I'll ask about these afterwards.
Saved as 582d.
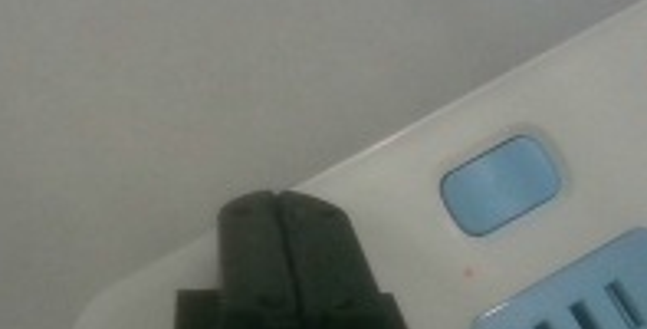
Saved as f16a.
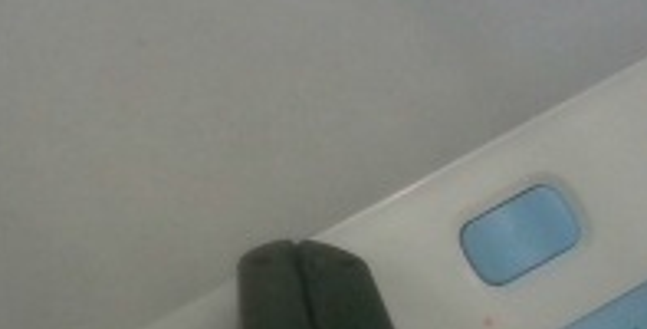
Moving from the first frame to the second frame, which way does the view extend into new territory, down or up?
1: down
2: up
2
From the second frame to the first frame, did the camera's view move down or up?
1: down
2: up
1
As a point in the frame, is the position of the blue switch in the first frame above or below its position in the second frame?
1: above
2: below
1
